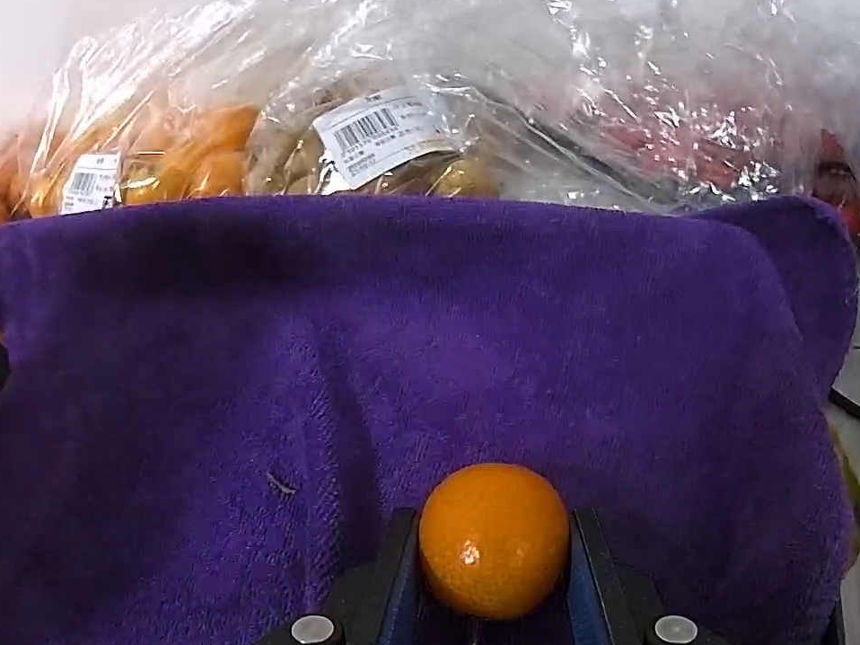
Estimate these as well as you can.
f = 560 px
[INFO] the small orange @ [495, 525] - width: 3.0cm
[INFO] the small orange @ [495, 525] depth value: 10.4cm
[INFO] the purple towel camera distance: 15.8cm
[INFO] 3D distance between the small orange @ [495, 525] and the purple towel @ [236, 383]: 10.0cm
